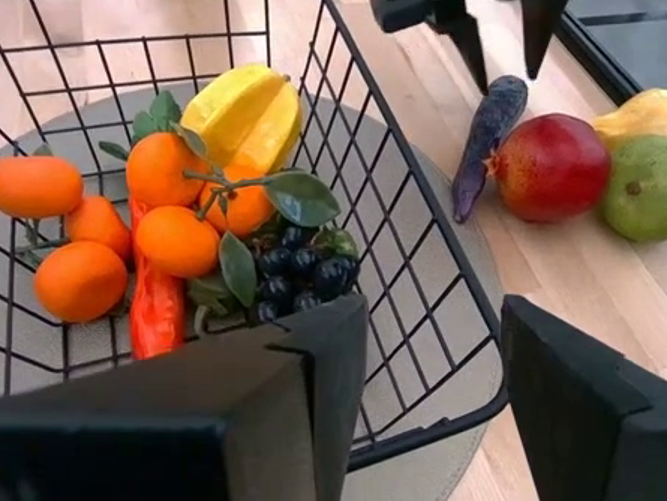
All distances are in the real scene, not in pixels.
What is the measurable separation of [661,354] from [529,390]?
0.295 metres

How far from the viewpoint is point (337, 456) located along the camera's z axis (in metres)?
0.083

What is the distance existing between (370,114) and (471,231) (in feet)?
0.465

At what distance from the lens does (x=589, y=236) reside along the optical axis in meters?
0.361

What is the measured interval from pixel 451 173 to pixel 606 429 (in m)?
0.344

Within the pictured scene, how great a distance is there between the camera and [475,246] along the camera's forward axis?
1.116 feet

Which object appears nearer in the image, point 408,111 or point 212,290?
point 212,290

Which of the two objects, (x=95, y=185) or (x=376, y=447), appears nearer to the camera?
(x=376, y=447)

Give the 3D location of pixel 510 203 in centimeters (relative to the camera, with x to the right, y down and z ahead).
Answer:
(13.1, -3.5, 34.9)

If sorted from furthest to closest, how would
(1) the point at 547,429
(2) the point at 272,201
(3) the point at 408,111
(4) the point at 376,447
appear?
(3) the point at 408,111 → (2) the point at 272,201 → (4) the point at 376,447 → (1) the point at 547,429

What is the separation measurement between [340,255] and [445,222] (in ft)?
0.268

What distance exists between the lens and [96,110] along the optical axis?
0.386 m

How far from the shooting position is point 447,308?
30.3cm

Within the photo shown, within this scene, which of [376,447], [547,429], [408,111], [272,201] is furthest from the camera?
[408,111]

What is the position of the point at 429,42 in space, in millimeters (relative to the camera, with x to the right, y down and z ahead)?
(98, -211, 483)

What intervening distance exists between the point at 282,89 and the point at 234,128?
4.0 cm

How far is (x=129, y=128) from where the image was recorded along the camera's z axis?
0.373 m

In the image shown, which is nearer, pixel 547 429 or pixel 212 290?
pixel 547 429

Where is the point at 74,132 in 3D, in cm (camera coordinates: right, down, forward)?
(-18.9, -8.6, 37.3)

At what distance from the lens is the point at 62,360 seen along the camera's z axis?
280mm

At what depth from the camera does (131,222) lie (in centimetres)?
33.4

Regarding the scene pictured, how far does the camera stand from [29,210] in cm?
26.5

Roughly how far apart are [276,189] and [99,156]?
173mm
